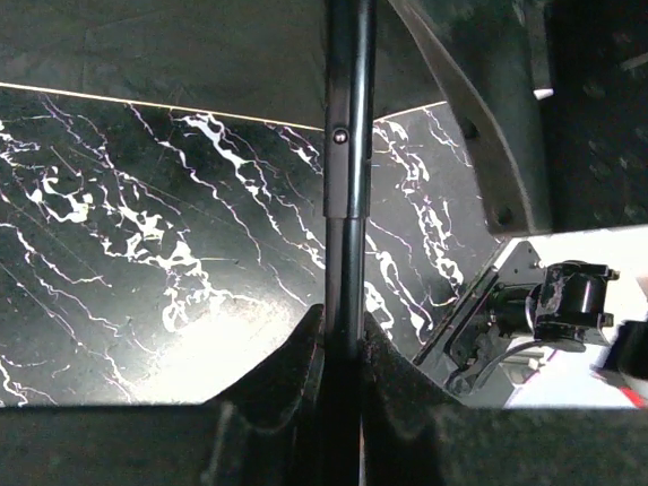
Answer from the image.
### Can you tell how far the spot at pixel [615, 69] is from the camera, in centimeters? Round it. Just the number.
14

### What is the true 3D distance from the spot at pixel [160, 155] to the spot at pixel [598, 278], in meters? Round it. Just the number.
0.42

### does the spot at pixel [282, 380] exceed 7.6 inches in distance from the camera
nope

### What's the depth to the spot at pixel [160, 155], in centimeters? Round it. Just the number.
42

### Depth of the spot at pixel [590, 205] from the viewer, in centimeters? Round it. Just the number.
15

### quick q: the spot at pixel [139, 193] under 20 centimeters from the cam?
nope

